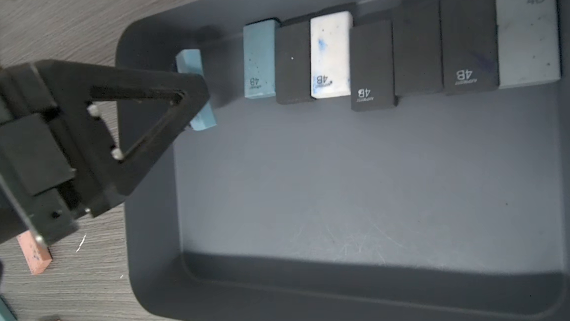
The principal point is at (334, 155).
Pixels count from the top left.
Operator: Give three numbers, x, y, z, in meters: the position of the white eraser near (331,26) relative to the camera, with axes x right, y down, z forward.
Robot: [0.004, -0.073, 0.198]
